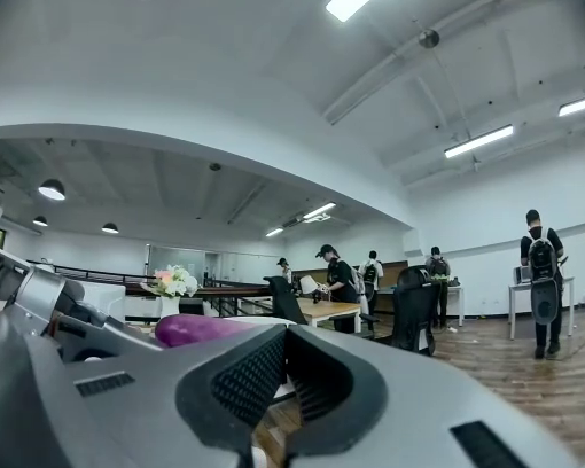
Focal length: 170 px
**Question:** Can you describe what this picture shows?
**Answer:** A wide-angle view past a grey gripper shows a purple object and a bunch of flowers close by, with several people in dark caps around tables and chairs in a large white room.

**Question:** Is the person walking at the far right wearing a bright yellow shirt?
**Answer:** No, the person at the far right is wearing a dark shirt.

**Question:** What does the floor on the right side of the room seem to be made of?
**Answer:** Wood or wood-look planks

**Question:** dist the spot at pixel [288, 123] to the eggplant located at [197, 328] (cm)? Roughly is fine.
**Answer:** 227

